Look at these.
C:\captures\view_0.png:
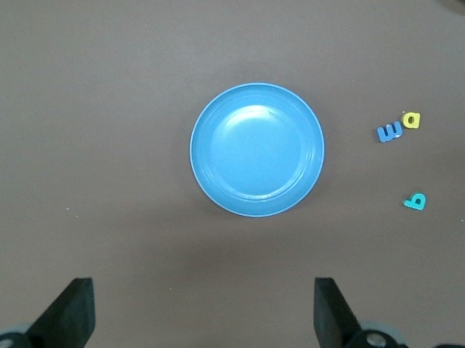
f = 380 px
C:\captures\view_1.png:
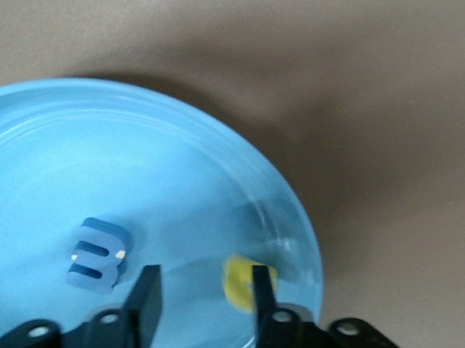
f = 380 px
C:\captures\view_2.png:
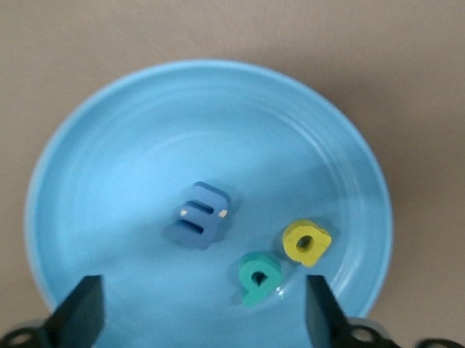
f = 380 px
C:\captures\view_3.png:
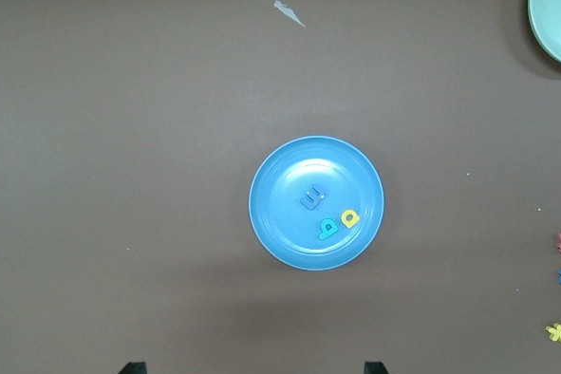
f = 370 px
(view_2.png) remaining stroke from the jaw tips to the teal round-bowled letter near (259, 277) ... 6.1 centimeters
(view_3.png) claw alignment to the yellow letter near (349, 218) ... 11.4 centimeters right / 4.6 centimeters up
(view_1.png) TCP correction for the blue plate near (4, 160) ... 8.8 centimeters left / 5.5 centimeters up
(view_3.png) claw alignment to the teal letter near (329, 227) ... 8.5 centimeters right / 3.3 centimeters up
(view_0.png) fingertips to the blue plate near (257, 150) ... 40.7 centimeters
